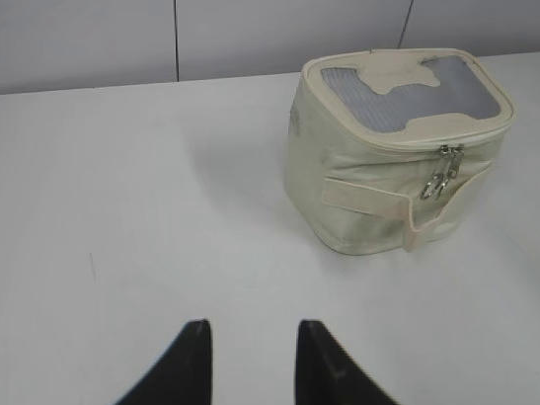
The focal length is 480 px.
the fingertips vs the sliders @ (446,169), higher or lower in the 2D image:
Lower.
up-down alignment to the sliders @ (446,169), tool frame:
Down 0.030 meters.
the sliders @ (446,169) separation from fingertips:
0.343 meters.
